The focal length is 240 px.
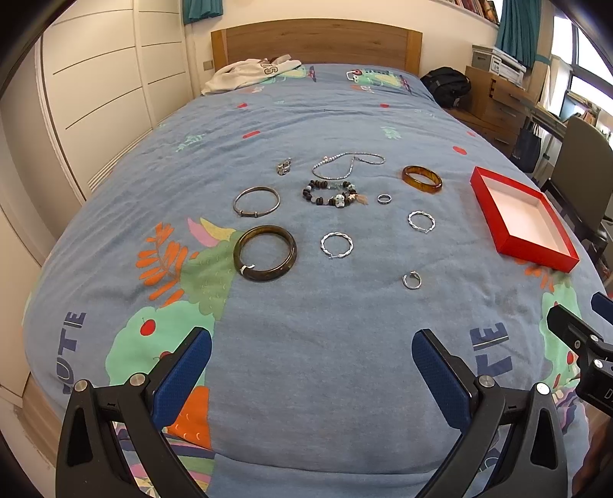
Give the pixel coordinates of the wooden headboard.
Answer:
(317, 40)

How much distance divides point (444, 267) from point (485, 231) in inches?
5.07

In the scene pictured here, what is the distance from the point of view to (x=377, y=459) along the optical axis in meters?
0.140

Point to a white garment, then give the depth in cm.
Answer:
(249,75), 102.9 cm

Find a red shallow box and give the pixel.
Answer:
(532, 252)

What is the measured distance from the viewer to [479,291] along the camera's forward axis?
0.233 metres

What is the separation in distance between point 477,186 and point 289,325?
1.346ft

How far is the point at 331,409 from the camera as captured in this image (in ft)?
0.561

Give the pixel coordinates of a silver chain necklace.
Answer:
(346,165)

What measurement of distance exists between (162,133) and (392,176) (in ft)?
2.555

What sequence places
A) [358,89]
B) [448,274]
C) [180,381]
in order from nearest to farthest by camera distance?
[180,381], [448,274], [358,89]

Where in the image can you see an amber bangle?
(421, 179)

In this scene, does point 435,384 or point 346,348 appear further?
point 346,348

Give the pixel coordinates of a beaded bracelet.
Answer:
[334, 193]

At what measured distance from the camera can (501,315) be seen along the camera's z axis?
0.212 metres

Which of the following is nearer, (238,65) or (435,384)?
(435,384)

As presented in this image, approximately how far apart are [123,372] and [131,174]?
0.500m

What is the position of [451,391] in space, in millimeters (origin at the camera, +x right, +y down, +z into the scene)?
(50, 47, 64)

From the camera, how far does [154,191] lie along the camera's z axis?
0.369 meters

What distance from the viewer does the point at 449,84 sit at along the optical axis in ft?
3.615

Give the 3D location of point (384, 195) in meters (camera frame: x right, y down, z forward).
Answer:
(0.111, -0.100, 0.335)

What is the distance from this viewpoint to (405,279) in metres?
0.248

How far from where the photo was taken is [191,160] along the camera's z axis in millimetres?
432
